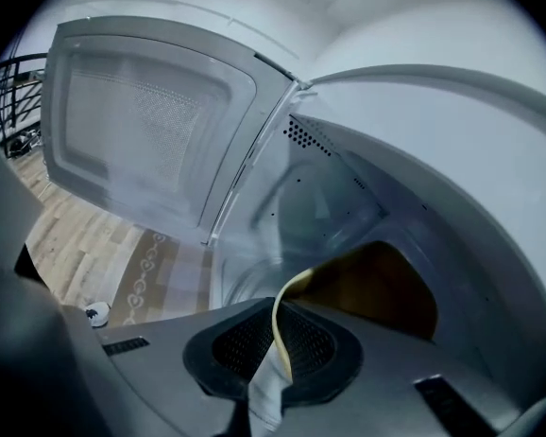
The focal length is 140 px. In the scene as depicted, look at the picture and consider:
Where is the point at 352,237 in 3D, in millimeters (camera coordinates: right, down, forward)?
(165, 39, 268)

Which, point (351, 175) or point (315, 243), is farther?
point (315, 243)

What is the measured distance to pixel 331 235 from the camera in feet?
0.882

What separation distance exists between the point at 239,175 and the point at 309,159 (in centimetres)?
7.7

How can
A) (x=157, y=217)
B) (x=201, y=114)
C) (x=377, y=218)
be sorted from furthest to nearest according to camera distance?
(x=377, y=218)
(x=157, y=217)
(x=201, y=114)

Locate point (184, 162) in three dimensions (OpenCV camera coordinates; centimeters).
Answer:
(-9.8, -6.3, 14.2)

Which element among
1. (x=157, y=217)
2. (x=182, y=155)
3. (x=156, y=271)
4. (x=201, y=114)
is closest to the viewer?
(x=201, y=114)

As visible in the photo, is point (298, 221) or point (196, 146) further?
point (298, 221)

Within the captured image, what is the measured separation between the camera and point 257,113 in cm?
11.5

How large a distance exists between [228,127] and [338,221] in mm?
222

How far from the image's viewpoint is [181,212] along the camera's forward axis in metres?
0.183

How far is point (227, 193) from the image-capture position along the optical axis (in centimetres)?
16.5

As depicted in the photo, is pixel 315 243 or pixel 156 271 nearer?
pixel 156 271

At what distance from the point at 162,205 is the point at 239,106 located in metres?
0.163

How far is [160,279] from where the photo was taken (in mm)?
158

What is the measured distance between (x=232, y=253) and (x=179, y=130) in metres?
0.166

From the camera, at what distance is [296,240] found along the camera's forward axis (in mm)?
260

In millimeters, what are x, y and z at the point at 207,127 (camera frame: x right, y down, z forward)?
(-64, -88, 120)

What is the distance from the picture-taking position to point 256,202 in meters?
0.179

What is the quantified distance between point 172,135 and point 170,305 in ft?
0.655

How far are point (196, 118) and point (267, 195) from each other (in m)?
0.112

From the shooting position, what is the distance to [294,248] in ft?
0.872

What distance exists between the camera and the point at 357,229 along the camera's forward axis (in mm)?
253
